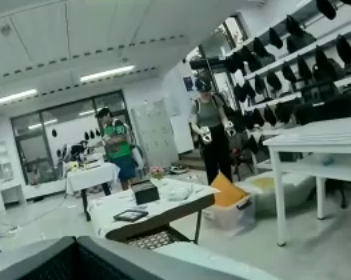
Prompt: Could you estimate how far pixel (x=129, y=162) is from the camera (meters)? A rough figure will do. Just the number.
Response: 2.85

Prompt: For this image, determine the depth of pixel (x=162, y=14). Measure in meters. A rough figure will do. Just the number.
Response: 3.19

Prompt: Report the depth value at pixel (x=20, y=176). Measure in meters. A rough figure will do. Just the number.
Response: 3.46

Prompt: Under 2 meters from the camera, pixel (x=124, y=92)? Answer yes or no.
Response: No

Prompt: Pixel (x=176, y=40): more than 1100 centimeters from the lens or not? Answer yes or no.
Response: No

